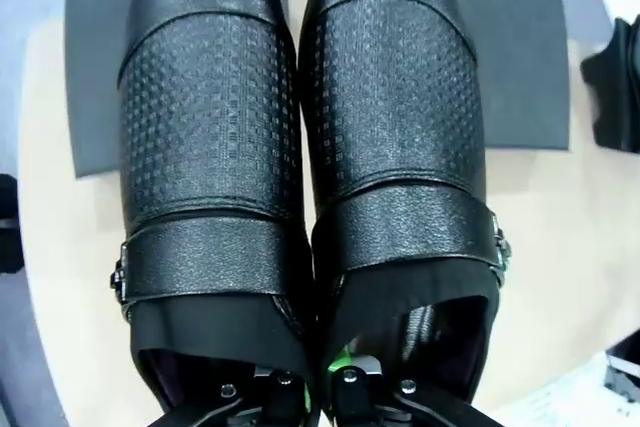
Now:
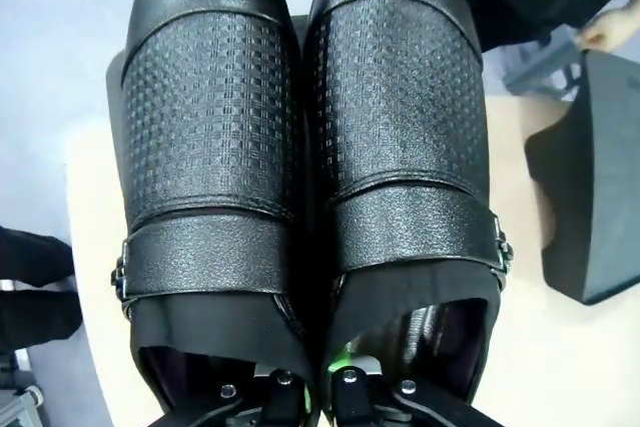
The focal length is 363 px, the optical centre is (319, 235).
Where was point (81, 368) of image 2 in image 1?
[25, 302]
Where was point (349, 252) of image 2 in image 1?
moved
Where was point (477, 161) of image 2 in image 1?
on the gripper
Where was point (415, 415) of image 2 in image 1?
on the gripper
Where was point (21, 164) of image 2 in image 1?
out of view
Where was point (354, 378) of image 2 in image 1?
on the gripper
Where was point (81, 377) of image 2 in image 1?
[24, 311]
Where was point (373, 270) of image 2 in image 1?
moved
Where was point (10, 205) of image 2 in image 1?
out of view
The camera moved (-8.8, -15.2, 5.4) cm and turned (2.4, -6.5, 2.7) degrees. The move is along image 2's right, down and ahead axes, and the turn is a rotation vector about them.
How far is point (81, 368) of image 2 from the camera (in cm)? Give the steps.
Match in image 1: (25, 302)
Lens distortion: too large to triangulate
Depth by eye ≈ 111.5 cm
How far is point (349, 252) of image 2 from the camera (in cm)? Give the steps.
Match in image 1: it moved, so can't triangulate
Depth by eye ≈ 10.8 cm
